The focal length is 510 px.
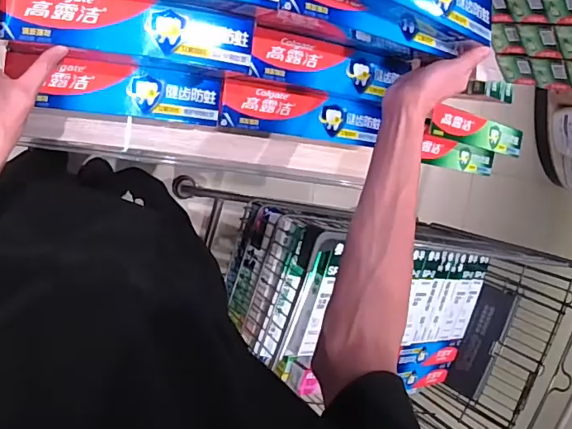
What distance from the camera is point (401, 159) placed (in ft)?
1.640

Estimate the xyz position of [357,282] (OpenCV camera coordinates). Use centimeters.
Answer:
(6.7, 6.0, 45.6)

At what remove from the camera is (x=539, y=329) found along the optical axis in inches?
43.57

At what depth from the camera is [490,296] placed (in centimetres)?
122.4

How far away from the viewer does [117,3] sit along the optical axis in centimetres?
39.7

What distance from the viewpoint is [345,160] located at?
72.1 cm

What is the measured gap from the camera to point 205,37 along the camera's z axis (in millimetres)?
449

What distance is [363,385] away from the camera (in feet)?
1.210

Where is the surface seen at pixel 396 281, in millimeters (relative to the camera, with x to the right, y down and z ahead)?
(104, 60, 456)

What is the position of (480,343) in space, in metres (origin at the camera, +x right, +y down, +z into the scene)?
(0.520, 0.322, 1.211)

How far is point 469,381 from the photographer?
4.014 ft

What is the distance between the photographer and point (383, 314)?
1.447 ft
